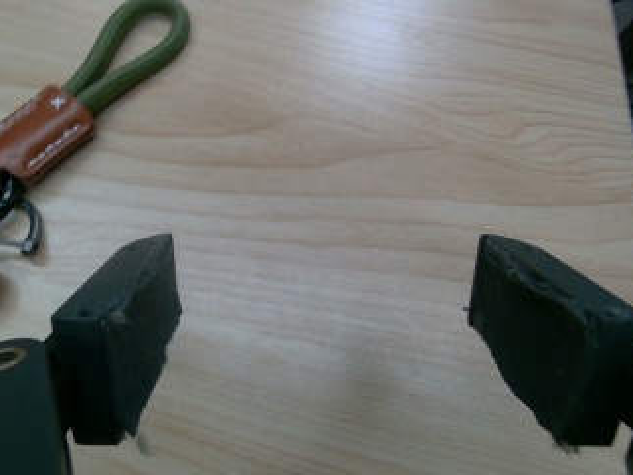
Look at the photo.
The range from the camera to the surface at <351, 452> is 12.0 cm.
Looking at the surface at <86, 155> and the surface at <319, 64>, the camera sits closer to the surface at <86, 155>.
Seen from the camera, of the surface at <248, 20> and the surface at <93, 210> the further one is the surface at <248, 20>.
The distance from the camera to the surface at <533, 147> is 17.9 cm.
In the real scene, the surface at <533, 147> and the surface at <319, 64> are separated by 9.3 cm, point to point.
